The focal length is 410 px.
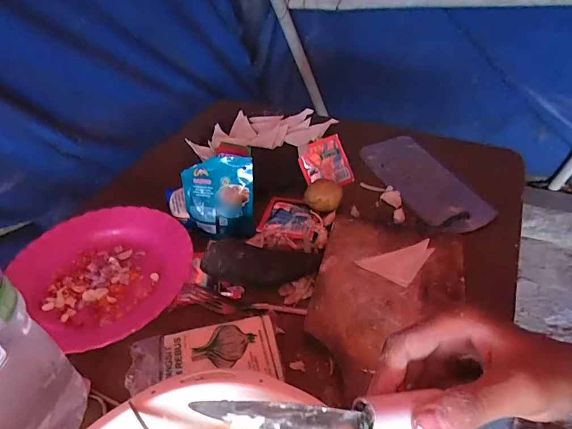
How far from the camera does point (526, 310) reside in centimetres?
137.1

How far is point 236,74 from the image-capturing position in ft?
4.23

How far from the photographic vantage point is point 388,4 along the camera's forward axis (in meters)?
1.18

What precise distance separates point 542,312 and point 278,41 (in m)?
1.25

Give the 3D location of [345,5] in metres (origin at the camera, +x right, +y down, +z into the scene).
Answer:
(0.178, -0.626, 1.220)

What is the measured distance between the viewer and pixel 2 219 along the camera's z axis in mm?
743

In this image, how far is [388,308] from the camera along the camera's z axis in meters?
0.45

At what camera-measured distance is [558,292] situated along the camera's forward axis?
142.4cm

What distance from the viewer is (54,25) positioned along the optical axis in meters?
0.90

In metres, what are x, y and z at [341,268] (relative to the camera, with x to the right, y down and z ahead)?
(0.067, 0.065, 0.489)

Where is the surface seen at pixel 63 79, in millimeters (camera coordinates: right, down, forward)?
(-559, -338, 1020)

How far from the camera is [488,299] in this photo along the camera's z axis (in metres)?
0.46

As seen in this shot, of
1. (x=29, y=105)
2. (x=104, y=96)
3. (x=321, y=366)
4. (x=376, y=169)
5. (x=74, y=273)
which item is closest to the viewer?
(x=321, y=366)

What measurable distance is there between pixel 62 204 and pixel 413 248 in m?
0.73

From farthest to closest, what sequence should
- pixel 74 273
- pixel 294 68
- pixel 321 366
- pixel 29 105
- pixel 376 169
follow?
pixel 294 68 → pixel 29 105 → pixel 376 169 → pixel 74 273 → pixel 321 366

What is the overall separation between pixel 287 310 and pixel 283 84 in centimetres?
113.2

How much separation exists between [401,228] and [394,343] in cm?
31.0

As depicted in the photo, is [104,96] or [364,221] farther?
[104,96]

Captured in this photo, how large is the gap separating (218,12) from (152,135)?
1.271 feet

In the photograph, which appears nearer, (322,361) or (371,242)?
(322,361)

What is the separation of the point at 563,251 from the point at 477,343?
1636 millimetres

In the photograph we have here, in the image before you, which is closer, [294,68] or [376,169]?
[376,169]

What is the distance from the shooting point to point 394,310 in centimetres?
44.6
